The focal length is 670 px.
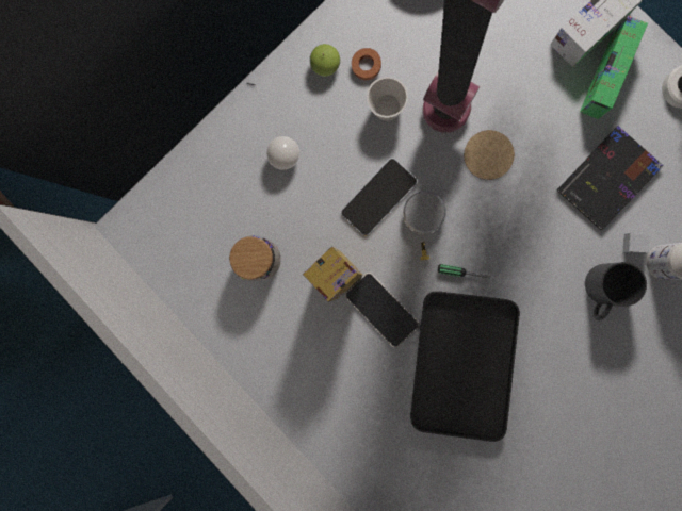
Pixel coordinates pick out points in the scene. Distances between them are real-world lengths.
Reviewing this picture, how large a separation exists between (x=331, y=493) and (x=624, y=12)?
42.47 inches

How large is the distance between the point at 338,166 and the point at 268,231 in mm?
198

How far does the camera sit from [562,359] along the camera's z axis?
52.50 inches

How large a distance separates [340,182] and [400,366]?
395 millimetres

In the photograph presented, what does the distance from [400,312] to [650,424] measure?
535mm

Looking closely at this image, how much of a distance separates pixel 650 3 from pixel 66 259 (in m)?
2.075

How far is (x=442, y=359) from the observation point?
1.348 metres

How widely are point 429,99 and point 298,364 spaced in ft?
1.919

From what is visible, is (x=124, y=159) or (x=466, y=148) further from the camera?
(x=124, y=159)

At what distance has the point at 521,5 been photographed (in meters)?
1.365

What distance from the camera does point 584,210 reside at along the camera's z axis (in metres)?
1.325

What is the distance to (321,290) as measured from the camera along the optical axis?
1.172 meters

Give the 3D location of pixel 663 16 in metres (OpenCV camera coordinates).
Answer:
(1.089, -0.808, 2.267)

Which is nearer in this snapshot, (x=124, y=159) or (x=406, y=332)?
(x=406, y=332)

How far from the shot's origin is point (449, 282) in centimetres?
135.6

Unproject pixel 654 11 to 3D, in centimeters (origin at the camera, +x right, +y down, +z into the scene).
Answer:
(106.1, -82.7, 227.0)

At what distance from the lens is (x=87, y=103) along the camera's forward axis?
1.349m

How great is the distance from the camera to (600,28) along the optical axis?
126.2 cm

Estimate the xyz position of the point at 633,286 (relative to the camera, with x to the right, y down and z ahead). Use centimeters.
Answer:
(55.9, 6.0, 128.3)

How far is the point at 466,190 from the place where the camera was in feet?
4.462

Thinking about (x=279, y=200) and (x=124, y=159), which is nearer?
(x=279, y=200)
